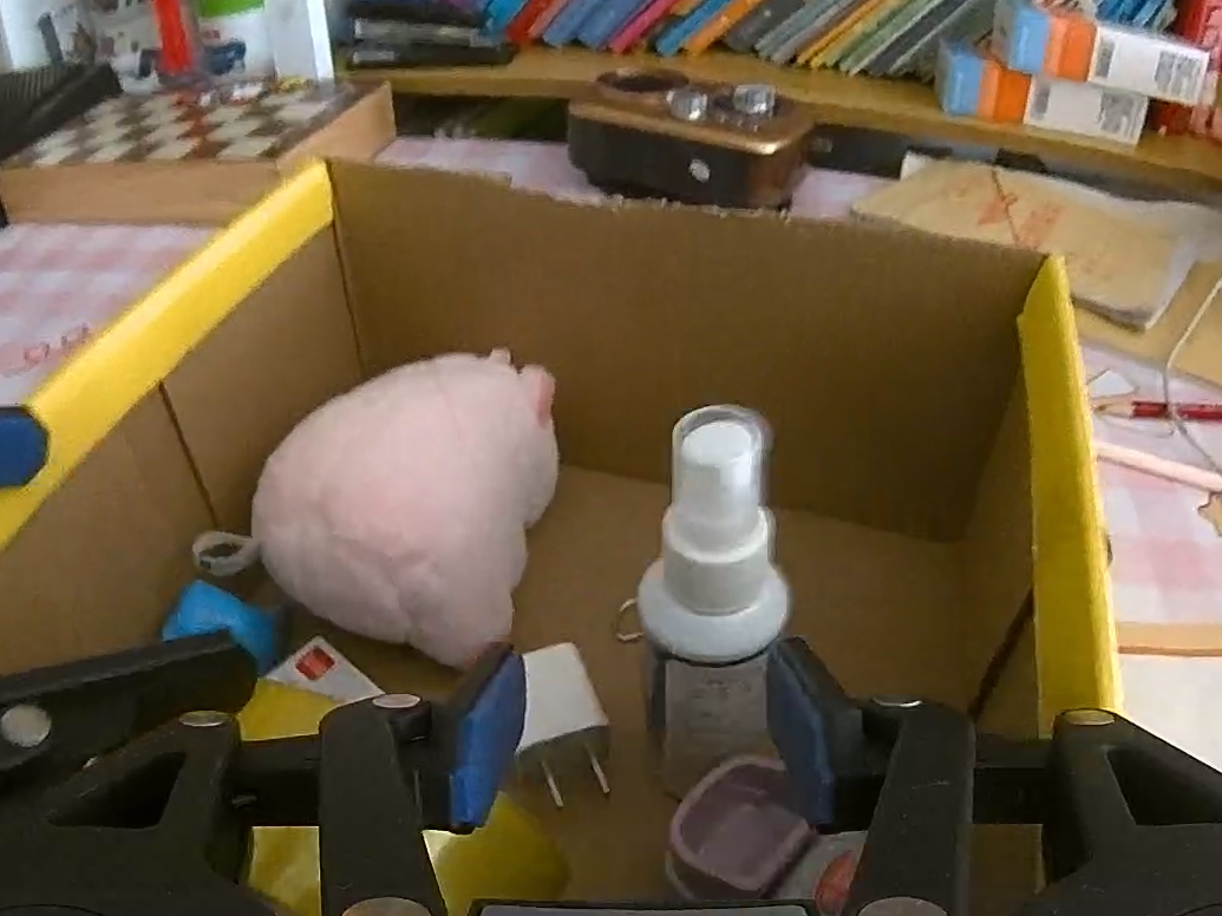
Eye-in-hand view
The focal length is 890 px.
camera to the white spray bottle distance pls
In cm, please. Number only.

17.4

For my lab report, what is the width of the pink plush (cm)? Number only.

7.7

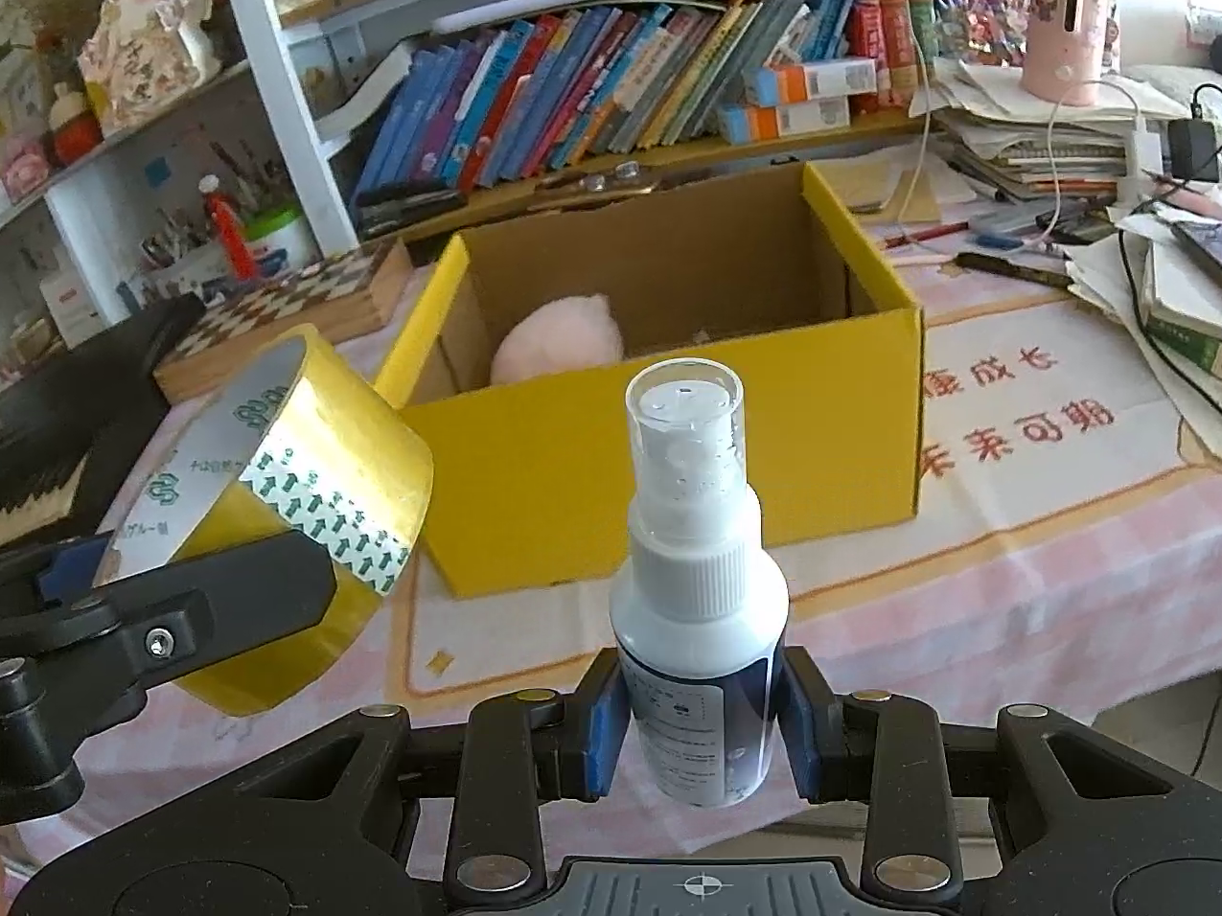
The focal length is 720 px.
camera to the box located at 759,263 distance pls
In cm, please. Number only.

46.6

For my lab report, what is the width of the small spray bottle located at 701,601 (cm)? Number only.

2.7

